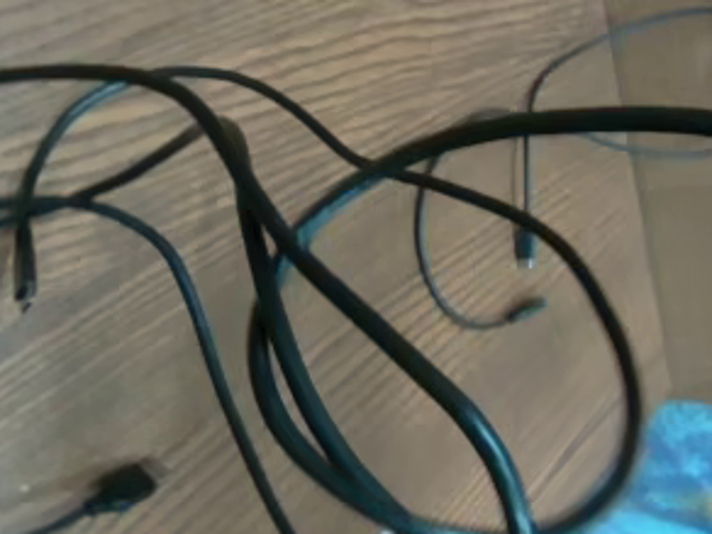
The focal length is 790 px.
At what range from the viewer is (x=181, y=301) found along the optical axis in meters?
0.382

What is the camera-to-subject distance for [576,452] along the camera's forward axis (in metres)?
0.685

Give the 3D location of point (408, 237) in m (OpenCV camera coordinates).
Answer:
(0.030, -0.018, 0.520)

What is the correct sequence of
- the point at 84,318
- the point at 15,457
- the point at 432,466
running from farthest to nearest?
the point at 432,466
the point at 84,318
the point at 15,457

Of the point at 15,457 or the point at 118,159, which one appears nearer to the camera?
the point at 15,457

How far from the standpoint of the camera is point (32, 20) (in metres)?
0.325

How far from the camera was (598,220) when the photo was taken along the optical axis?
717mm

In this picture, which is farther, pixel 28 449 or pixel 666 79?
pixel 666 79

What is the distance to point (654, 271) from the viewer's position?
800 mm

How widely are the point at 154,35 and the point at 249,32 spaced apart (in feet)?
0.205

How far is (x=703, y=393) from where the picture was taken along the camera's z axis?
0.821 meters

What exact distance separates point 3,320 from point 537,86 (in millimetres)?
461

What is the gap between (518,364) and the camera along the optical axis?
2.027 ft

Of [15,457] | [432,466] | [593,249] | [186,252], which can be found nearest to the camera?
[15,457]

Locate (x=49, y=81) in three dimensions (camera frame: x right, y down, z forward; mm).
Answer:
(-132, -81, 330)

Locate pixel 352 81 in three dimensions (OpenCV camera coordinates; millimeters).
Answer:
(-5, -108, 481)

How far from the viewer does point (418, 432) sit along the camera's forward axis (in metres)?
0.525

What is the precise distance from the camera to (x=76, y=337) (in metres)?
0.336

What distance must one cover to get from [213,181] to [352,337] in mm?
134

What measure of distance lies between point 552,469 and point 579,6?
371 mm

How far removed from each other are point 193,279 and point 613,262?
0.457 m

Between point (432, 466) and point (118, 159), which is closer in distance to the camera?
point (118, 159)

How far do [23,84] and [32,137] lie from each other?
2.3 centimetres
